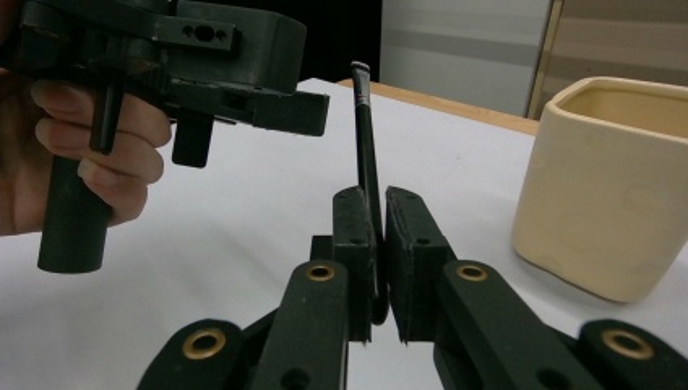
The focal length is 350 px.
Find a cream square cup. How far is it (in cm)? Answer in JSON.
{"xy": [601, 231], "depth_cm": 19.1}
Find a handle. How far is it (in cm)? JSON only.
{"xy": [77, 212], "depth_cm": 15.7}
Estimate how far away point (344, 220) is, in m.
0.086
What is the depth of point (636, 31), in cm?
109.4
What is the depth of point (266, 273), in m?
0.251
